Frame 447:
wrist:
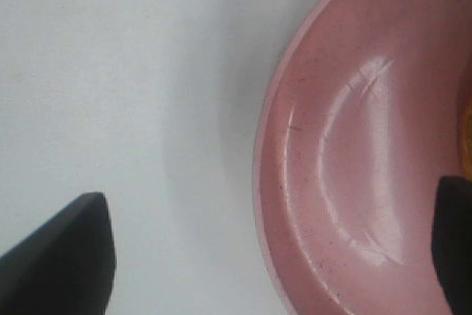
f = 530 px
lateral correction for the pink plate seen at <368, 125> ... right
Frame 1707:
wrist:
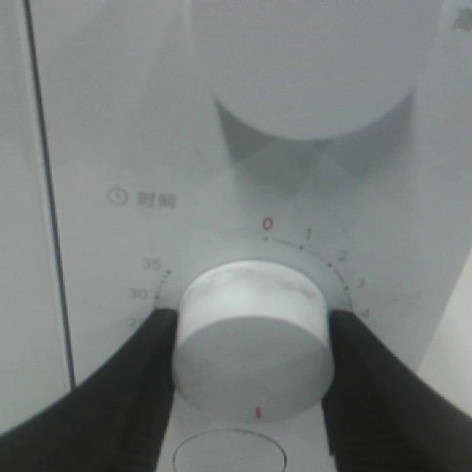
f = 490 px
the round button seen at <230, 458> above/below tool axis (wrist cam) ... down by 0.052m
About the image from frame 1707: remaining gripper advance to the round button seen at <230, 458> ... 0.016m
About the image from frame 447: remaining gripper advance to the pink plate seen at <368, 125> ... 0.106m
